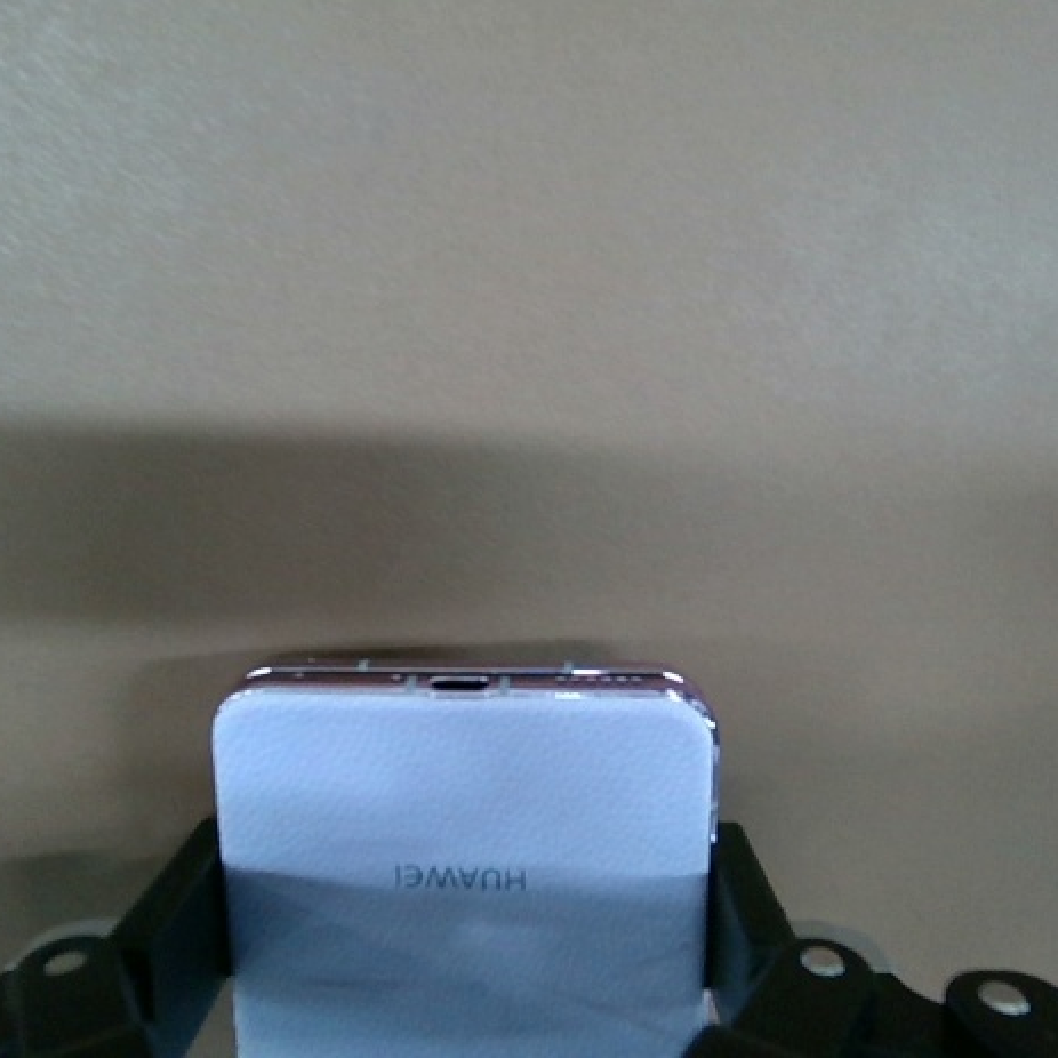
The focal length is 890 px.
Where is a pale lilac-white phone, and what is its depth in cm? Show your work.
Location: (465, 851)
Opposite edges: (222, 859), (709, 859)
Size in the image = 709 - 222 = 487 px
Actual size ≈ 7.1 cm
Depth = focal length * actual size / size in the image = 890 * 7.1 / 487 = 13.0 cm
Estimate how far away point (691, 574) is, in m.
0.17
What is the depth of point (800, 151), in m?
0.15
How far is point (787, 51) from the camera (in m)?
0.15
